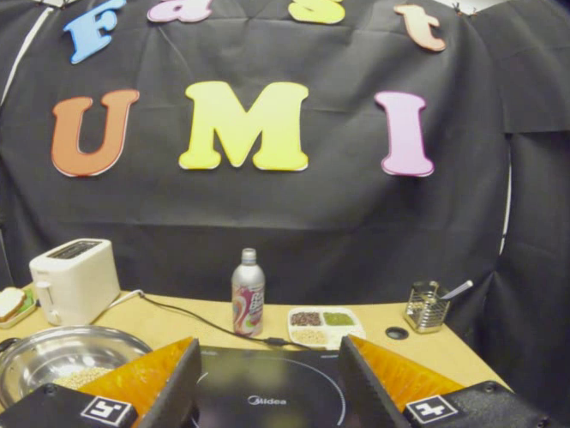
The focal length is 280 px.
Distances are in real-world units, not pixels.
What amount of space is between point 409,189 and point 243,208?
49.5cm

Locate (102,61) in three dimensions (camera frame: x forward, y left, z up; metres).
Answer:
(0.617, 0.578, 0.593)

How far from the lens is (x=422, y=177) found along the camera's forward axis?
2.498ft

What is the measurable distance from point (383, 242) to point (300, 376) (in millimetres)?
547

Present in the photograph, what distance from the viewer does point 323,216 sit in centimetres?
77.4

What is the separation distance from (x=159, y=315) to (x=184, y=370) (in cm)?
54.8

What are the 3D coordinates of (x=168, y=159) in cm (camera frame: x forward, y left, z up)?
(73.2, 33.1, 18.5)

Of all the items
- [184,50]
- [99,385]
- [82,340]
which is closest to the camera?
[99,385]

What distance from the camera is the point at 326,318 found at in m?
0.58

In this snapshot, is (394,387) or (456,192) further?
(456,192)

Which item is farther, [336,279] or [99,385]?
[336,279]

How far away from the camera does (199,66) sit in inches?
28.36

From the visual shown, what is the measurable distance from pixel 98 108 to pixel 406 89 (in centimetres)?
96.4

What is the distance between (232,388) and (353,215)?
0.60 meters

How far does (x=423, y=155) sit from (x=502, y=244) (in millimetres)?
484

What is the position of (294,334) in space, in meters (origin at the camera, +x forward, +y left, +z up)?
(0.508, -0.022, -0.275)

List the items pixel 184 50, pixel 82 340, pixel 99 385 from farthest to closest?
1. pixel 184 50
2. pixel 82 340
3. pixel 99 385

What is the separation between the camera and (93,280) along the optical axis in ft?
1.60

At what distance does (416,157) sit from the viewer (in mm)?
754

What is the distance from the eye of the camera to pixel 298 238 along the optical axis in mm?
775

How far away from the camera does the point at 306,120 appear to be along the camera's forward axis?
75.3 cm

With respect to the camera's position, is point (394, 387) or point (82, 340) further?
point (82, 340)

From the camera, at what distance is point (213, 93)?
737 mm
